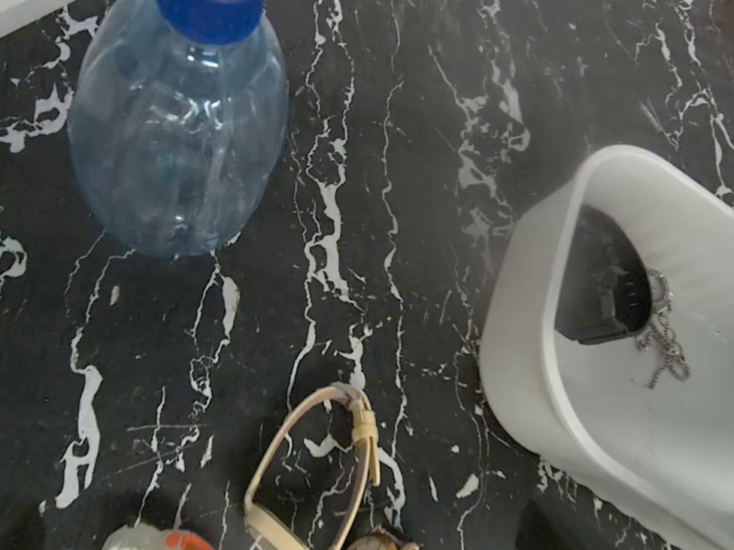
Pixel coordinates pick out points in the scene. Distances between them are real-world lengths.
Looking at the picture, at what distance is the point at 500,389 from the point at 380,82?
0.18 meters

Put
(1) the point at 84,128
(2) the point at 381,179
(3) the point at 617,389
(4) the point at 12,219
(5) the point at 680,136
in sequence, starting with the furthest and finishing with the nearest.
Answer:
(5) the point at 680,136 > (3) the point at 617,389 > (2) the point at 381,179 > (4) the point at 12,219 > (1) the point at 84,128

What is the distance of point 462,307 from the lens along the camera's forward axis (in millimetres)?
299

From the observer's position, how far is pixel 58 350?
0.20 m

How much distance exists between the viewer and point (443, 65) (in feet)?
1.12

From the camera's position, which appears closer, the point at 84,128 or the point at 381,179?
the point at 84,128

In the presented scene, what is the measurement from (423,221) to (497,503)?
14.3 cm

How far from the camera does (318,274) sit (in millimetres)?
264

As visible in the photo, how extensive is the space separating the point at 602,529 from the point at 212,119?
0.29 meters

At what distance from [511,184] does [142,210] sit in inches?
9.52

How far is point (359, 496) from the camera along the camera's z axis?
217 mm

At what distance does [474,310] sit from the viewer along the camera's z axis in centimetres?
30.3

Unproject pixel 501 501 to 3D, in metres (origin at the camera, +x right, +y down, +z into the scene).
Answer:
(0.065, 0.106, 0.281)

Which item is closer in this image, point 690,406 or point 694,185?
point 694,185

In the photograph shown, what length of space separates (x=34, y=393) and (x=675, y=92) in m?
0.49

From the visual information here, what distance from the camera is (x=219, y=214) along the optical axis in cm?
18.3

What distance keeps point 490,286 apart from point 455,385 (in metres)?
0.06

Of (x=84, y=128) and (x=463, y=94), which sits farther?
(x=463, y=94)

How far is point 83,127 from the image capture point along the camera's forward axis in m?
0.16

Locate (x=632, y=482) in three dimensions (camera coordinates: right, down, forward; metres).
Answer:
(0.105, 0.078, 0.235)

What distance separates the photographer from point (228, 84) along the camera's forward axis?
0.474 ft

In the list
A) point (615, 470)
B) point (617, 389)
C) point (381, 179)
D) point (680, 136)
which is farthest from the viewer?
point (680, 136)

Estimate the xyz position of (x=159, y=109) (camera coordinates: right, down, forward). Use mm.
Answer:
(-63, -47, 142)
